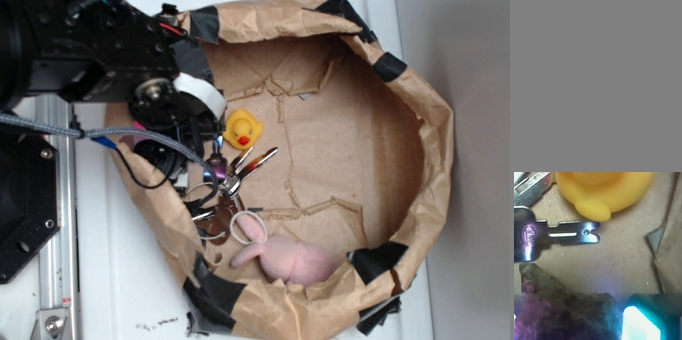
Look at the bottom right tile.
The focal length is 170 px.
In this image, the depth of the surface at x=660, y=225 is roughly three inches.
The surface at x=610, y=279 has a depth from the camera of three inches.
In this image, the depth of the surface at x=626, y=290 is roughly three inches.
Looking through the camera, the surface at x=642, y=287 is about three inches away.
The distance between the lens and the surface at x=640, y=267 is three inches.
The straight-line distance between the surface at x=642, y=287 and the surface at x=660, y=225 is one inch.
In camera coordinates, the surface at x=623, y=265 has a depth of three inches.
